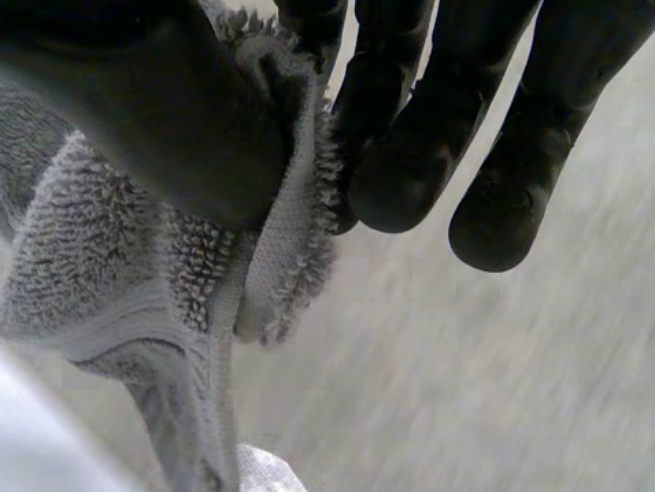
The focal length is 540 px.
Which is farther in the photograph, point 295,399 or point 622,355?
point 295,399

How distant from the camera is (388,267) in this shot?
1.893 feet

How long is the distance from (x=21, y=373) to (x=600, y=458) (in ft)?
2.201

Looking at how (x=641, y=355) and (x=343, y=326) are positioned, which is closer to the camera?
(x=641, y=355)

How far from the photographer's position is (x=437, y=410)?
20.70 inches

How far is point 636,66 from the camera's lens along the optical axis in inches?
21.80

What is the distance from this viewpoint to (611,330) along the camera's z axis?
498 mm

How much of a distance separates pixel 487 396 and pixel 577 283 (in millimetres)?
139

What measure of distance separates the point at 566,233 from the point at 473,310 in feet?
0.385

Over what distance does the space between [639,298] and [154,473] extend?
53.9 cm

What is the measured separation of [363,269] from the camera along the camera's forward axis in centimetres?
58.4

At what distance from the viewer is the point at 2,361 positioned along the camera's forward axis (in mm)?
679

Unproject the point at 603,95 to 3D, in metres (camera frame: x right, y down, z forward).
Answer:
(0.280, -0.152, 0.557)

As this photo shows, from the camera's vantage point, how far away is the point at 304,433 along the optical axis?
0.559m

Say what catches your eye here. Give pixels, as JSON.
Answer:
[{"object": "small white tag", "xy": [278, 483]}]

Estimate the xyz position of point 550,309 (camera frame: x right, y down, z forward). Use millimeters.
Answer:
(214, 61, 519)

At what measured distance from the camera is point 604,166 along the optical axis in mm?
538
